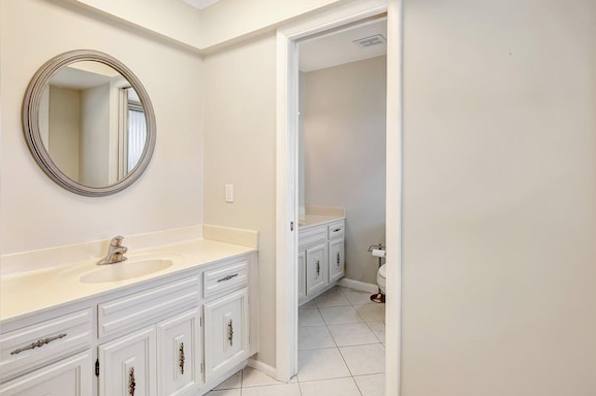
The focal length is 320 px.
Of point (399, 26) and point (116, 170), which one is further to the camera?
point (116, 170)

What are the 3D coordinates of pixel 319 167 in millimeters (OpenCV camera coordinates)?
(267, -378, 3878)

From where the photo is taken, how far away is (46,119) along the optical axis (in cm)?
163

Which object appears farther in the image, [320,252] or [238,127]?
[320,252]

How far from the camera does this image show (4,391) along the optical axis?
1.10 meters

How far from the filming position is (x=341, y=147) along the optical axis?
3.71 metres

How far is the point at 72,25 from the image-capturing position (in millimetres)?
1699

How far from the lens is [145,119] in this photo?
204 centimetres

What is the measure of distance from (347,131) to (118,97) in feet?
7.94

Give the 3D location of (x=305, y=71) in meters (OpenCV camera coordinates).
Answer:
(0.09, -1.58, 3.89)

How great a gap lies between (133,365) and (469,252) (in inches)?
63.2

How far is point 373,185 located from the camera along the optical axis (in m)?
3.51

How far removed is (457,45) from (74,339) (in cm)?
203

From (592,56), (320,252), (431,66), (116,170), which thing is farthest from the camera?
(320,252)

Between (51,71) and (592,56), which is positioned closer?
(592,56)

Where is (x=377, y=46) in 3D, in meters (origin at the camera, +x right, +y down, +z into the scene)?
(0.80, -1.53, 3.15)

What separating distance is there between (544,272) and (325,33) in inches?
63.1

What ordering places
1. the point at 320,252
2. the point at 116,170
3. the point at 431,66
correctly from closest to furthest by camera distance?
the point at 431,66 → the point at 116,170 → the point at 320,252

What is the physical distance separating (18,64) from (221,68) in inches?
44.3

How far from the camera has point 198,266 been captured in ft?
5.69

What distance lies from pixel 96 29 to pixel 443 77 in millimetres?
1903

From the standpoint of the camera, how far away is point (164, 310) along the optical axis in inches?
62.9

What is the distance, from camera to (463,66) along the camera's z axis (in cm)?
137
